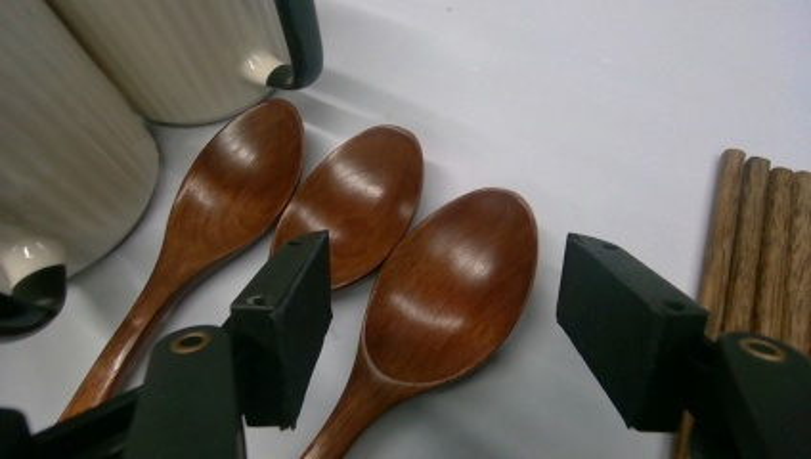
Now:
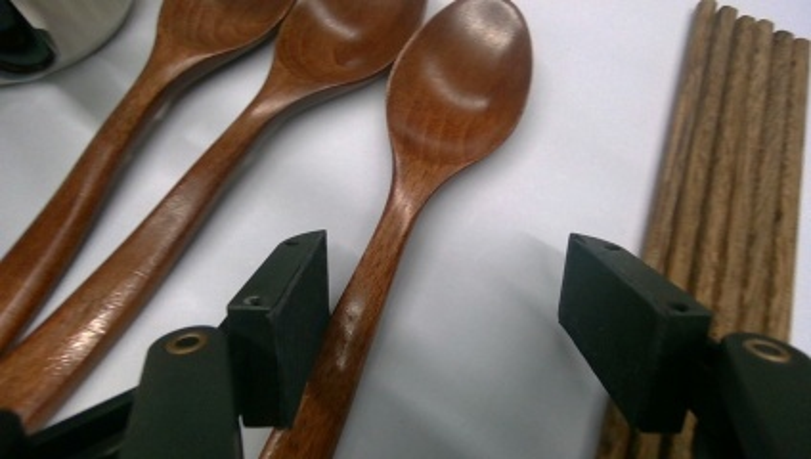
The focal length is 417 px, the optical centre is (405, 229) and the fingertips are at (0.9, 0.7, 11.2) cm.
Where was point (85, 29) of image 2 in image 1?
[104, 238]
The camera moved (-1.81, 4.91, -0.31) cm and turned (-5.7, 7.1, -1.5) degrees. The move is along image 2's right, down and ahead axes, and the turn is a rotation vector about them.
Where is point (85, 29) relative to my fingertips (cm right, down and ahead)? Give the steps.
Same point in image 1: (104, 238)
Lens distortion: small
Corrected for the turn = (104, 238) rotated by (5.7, -7.1, 1.5) degrees = (16, 186)
Parallax in y = 186 - 29 = 157 px
Pixels from centre = 186 - 229 = -43 px
Depth = (focal length * move down - pixels from centre * move ahead) / parallax = (417 * 4.91 - (-43) * (-0.31)) / 157 = (2047.47 - 13.33) / 157 = 2034.14 / 157 = 13.0 cm
Right of the camera = (x - centre x) * depth / focal length = (85 - 405) * 13.0 / 417 = -10.0 cm
Down from the camera = (y - centre y) * depth / focal length = (29 - 229) * 13.0 / 417 = -6.2 cm
From the fingertips = (right, down, depth) - fingertips = (-10.0, -6.2, 13.0) - (0.9, 0.7, 11.2) = (-10.9, -6.9, 1.8) cm
Would the fingertips close on that exact spot? no
